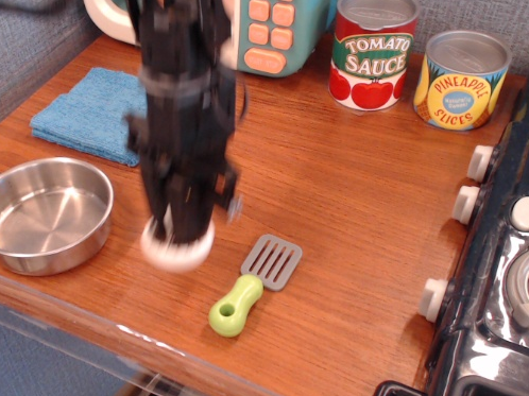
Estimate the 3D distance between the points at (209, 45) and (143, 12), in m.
0.038
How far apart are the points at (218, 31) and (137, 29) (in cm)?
4.4
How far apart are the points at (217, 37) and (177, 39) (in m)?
0.026
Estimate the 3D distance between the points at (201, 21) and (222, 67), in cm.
4.2
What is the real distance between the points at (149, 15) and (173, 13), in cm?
1.3
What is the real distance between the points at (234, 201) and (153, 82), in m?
0.080
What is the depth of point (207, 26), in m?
0.333
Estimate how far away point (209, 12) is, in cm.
33.2
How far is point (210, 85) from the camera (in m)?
0.363
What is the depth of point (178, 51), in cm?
33.7
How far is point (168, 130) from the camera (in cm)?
36.7
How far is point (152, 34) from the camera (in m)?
0.337
